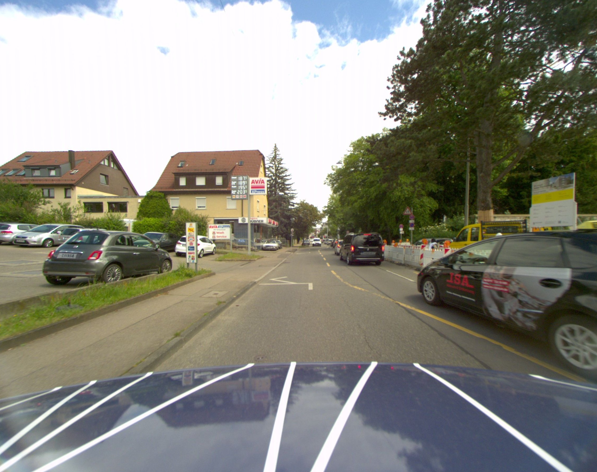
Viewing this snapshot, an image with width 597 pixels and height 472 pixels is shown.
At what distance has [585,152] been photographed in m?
27.0

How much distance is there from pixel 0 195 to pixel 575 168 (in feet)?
189

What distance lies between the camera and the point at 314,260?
18.3 meters

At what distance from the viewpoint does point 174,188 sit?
96.2ft

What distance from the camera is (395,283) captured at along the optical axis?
8.50 metres

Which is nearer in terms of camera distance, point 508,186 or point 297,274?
point 297,274

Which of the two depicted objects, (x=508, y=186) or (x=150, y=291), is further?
(x=508, y=186)

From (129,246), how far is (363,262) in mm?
10326

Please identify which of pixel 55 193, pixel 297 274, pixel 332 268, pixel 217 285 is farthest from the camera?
pixel 55 193

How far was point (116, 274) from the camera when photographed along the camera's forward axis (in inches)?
246

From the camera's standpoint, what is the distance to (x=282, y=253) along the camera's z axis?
26.7m

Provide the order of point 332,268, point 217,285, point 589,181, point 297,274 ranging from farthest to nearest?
point 589,181 > point 332,268 > point 297,274 > point 217,285

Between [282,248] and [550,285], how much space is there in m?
34.8

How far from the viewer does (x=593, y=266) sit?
2593 mm

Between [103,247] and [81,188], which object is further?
[81,188]

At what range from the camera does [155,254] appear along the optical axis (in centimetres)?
776

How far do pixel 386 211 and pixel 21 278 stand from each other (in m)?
27.4

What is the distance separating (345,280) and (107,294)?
7400 millimetres

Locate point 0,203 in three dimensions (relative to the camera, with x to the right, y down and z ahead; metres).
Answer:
(-27.85, -3.02, 21.91)

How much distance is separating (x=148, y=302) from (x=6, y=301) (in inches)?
104

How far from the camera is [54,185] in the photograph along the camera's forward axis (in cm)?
2943

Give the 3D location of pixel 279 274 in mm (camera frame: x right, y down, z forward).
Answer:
(-961, 1894, 11700)

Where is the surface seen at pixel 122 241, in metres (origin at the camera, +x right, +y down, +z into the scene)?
(-4.99, 0.16, 6.67)
